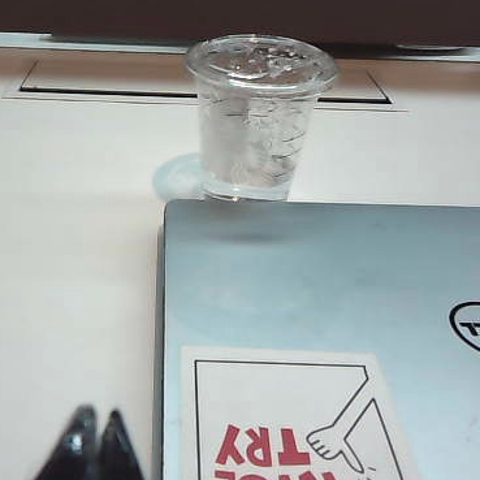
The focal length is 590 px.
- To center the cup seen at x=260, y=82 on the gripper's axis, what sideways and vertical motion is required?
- It's 66 mm to the right and 29 mm down in the gripper's frame.
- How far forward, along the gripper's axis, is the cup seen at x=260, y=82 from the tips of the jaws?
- About 265 mm.
